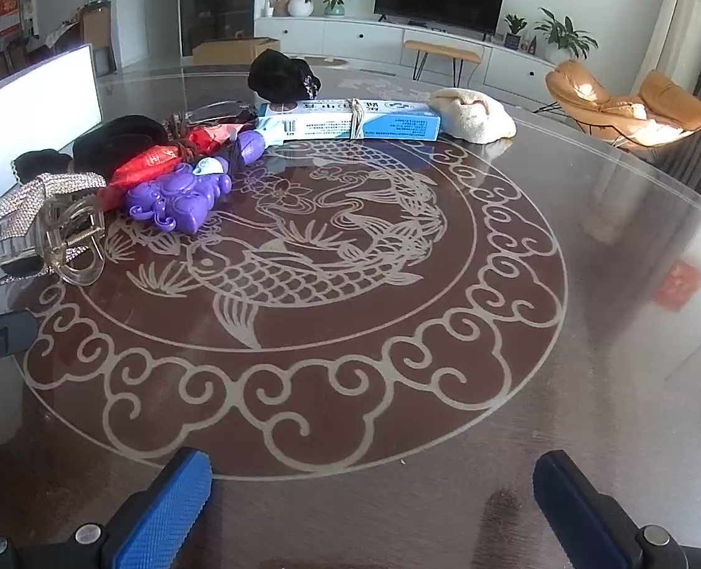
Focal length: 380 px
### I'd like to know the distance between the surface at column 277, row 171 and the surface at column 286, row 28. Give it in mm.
Roughly 2999 millimeters.

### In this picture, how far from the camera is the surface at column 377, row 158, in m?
0.265 meters from the camera.

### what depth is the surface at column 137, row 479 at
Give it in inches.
Around 4.0 inches.

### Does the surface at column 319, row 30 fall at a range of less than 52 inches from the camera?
no

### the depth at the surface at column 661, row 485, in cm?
The surface at column 661, row 485 sits about 10.2 centimeters away.

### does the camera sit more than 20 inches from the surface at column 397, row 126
no

